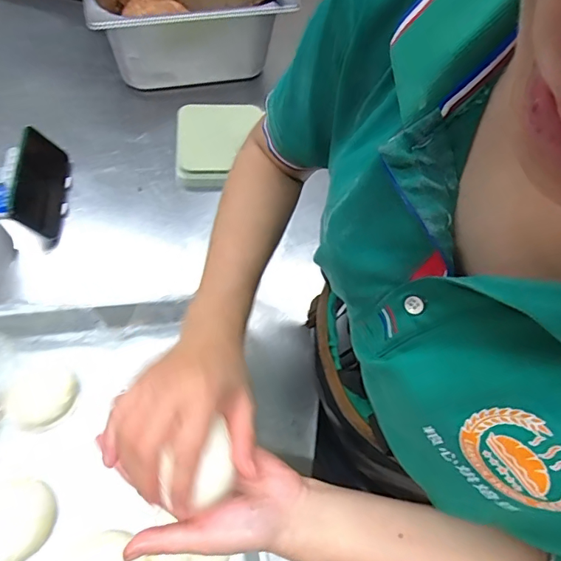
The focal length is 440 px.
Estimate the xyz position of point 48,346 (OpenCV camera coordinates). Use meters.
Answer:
(-0.297, 0.085, 0.537)

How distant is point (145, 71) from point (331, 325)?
1.890ft

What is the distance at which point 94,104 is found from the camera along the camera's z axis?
776 mm

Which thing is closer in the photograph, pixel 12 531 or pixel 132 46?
pixel 12 531

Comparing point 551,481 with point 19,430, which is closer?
point 551,481

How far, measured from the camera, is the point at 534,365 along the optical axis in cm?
20.2

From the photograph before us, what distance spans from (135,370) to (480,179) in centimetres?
45.4

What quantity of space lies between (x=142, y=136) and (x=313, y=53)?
50.7cm

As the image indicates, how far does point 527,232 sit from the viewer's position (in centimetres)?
21.8

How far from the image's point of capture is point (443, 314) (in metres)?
0.246

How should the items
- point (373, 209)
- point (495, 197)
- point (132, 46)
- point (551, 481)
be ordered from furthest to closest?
point (132, 46)
point (373, 209)
point (495, 197)
point (551, 481)

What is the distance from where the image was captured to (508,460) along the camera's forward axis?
0.221 meters

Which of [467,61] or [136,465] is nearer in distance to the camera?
[467,61]

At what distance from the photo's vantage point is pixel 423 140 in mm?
236

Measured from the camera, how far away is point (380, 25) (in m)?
0.256

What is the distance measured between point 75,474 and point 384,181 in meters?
0.461

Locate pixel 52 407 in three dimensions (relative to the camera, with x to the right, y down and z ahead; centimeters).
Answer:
(-26.9, 15.0, 49.4)

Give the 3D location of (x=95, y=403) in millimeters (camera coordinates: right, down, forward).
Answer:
(-228, 151, 520)

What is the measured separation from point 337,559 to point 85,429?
0.338 m

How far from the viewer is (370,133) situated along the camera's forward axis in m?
0.276

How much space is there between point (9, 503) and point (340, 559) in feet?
1.196

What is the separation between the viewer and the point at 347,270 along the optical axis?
0.288 meters

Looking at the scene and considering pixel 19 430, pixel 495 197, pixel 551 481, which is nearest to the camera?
pixel 551 481
